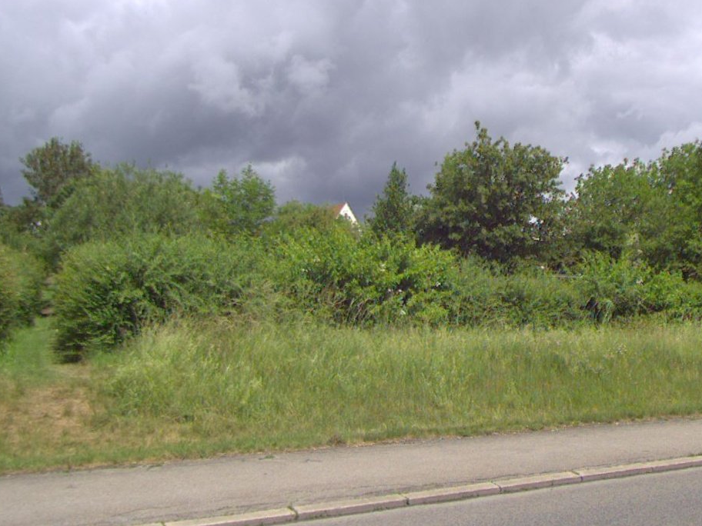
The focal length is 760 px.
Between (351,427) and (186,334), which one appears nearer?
(351,427)

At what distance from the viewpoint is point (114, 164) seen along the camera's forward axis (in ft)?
95.4

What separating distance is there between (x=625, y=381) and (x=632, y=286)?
20.4 feet

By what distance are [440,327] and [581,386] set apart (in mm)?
3500

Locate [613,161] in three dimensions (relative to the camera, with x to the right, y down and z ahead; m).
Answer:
(19.55, -7.25, 55.40)

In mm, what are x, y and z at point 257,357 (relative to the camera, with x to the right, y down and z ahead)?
(-1475, 1452, 12210)

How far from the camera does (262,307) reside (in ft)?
43.4

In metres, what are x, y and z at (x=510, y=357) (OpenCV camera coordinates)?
(2.99, 1.69, 13.89)

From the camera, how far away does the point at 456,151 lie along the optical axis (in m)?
27.8

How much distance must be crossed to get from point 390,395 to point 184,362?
3203 millimetres

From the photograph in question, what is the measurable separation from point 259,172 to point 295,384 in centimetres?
1982

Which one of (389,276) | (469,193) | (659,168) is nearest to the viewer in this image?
(389,276)

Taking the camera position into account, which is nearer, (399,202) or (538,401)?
(538,401)

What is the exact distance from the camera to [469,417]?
394 inches

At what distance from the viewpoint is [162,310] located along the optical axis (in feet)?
45.4

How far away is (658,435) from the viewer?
30.4 feet

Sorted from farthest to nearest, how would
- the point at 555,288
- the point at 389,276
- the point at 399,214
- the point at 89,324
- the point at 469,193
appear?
the point at 399,214, the point at 469,193, the point at 555,288, the point at 389,276, the point at 89,324

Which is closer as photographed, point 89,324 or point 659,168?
point 89,324

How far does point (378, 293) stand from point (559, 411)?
639cm

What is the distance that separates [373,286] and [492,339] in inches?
119

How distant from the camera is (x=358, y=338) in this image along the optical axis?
44.8ft

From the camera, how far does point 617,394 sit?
525 inches

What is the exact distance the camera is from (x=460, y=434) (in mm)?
9125
